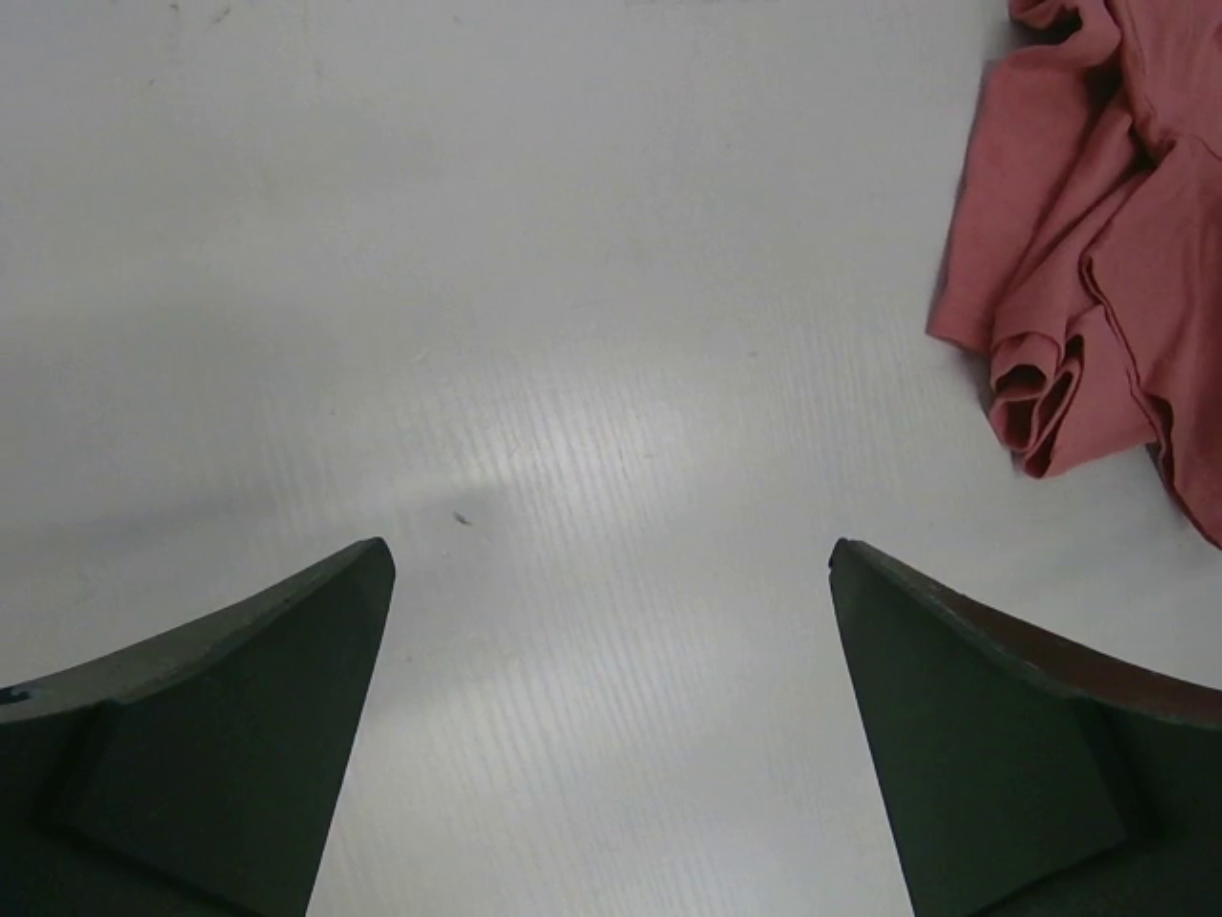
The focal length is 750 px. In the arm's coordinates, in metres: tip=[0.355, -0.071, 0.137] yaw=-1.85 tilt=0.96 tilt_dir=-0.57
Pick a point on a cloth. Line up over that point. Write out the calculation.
Cloth: at (1083, 258)
Spot straight below the gripper: (477, 525)
Gap right in the image ≈ 0.283 m
Gap up in the image ≈ 0.121 m
Image right, in the arm's axes = (cos(yaw), sin(yaw)) = (cos(-1.85), sin(-1.85)) = (-0.276, -0.961)
Image up, in the arm's axes = (-sin(yaw), cos(yaw)) = (0.961, -0.276)
Move = gap right × image right + gap up × image up = 0.283 × (-0.276, -0.961) + 0.121 × (0.961, -0.276) = (0.038, -0.305) m
Target = tip + move = (0.355, -0.071) + (0.038, -0.305) = (0.393, -0.376) m
Length of the move = √(0.038² + (-0.305)²) = 0.307 m
Already lined up (within 0.02 m)? 0.307 ≥ 0.02, so no
